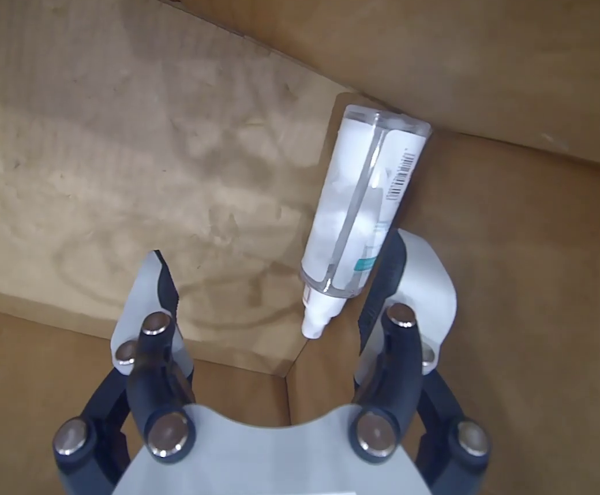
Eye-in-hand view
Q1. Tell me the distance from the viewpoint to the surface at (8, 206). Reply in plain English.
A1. The surface at (8, 206) is at a depth of 15.2 centimetres.

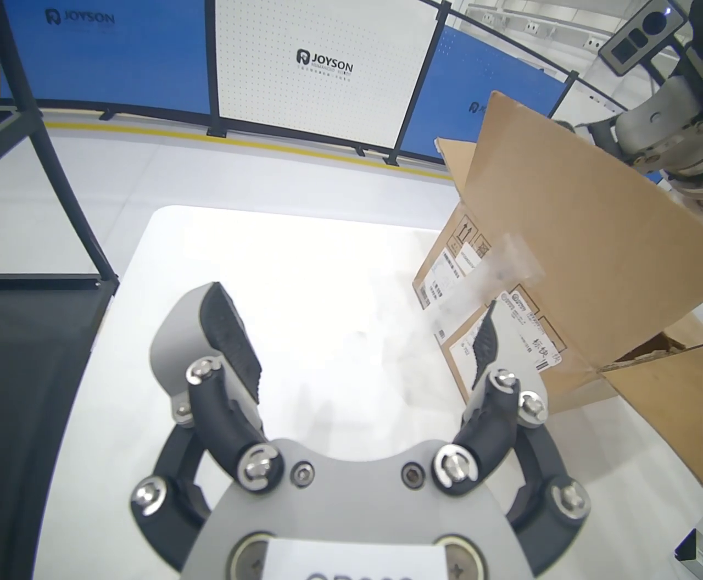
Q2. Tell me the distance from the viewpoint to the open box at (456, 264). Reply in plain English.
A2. The open box at (456, 264) is at a depth of 34.3 centimetres.

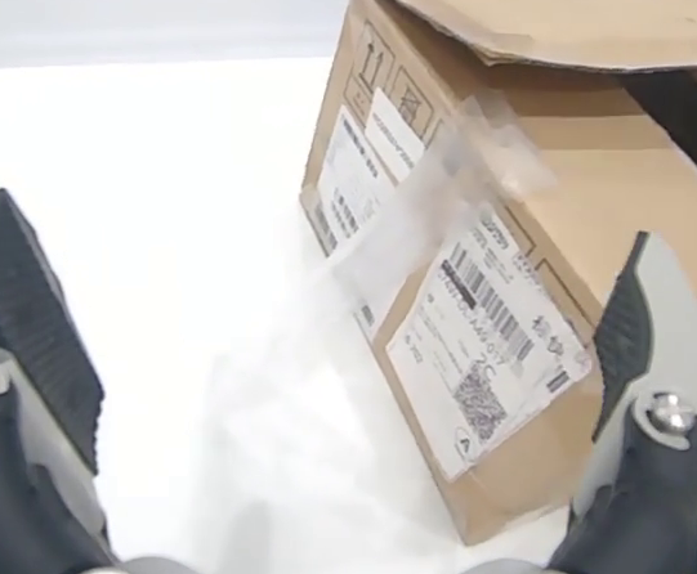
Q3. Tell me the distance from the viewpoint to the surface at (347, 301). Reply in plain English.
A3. The surface at (347, 301) is at a depth of 37.5 centimetres.

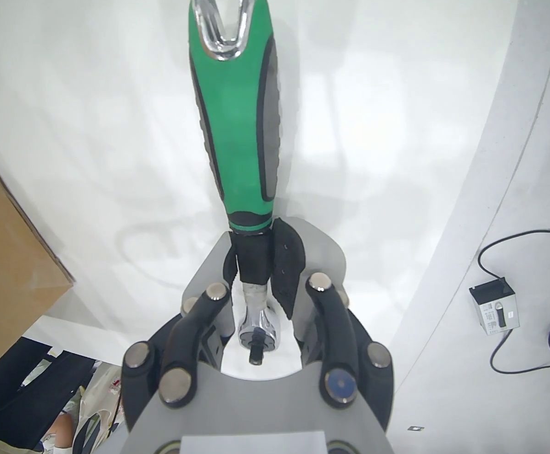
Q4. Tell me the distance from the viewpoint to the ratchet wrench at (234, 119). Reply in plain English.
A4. The ratchet wrench at (234, 119) is at a depth of 6.3 centimetres.

